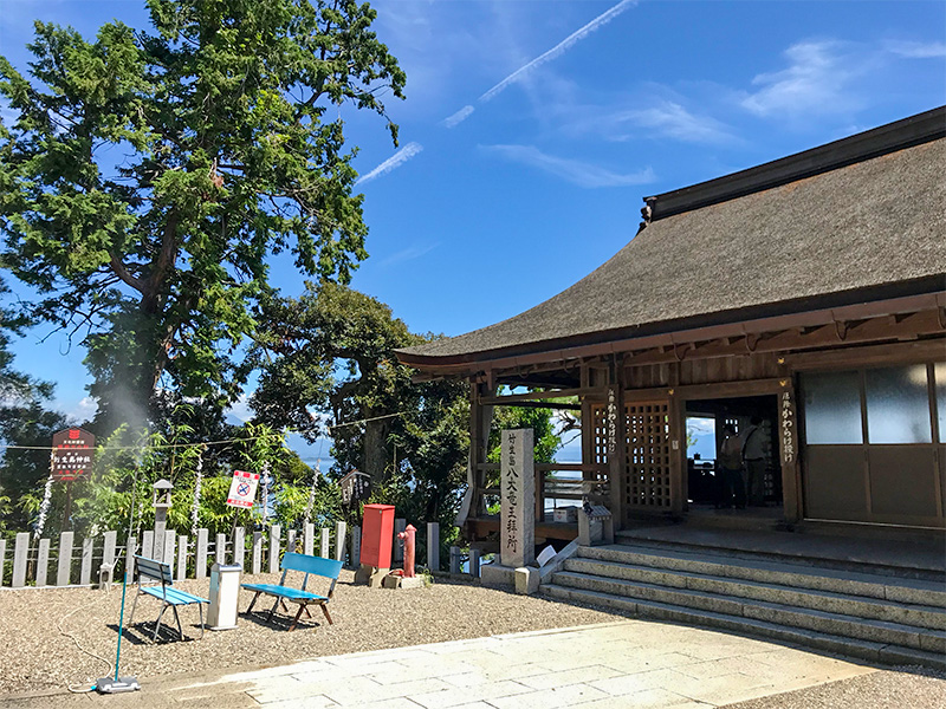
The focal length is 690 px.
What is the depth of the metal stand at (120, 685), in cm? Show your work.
Endpoints: (94, 688), (140, 685)
True span ≈ 32.5 cm
Apparent span = √((140 − 94)² + (688 − 685)²) = 46 px
Depth = focal length × true span / apparent span = 690 × 32.5 / 46 = 487.5 cm
